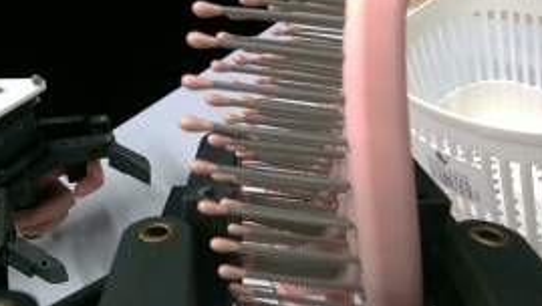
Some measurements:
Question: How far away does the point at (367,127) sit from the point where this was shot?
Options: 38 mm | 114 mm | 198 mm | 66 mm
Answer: 66 mm

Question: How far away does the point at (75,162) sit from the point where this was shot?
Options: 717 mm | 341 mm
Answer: 341 mm

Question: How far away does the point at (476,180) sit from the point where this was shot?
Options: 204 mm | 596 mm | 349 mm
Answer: 204 mm

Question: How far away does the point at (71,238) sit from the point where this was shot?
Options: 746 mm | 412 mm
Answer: 412 mm

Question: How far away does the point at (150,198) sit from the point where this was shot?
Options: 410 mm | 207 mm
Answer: 410 mm

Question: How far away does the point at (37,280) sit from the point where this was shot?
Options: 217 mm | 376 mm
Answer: 376 mm

